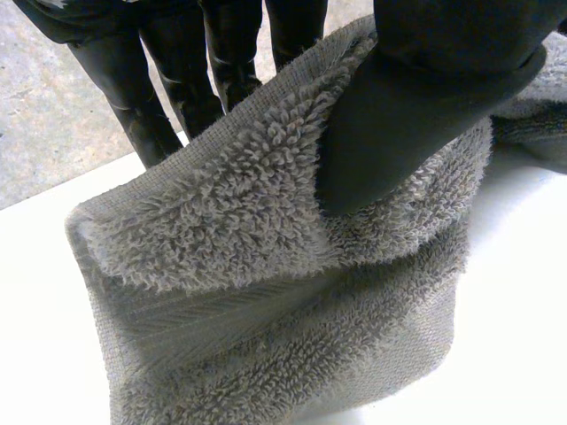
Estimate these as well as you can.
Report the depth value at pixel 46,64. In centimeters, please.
52.3cm
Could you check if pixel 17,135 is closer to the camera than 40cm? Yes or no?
no
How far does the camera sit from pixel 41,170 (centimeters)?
55.6cm
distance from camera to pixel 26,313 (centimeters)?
33.9cm
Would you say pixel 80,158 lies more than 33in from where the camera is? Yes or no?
no
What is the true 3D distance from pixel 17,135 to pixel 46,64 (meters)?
0.117m
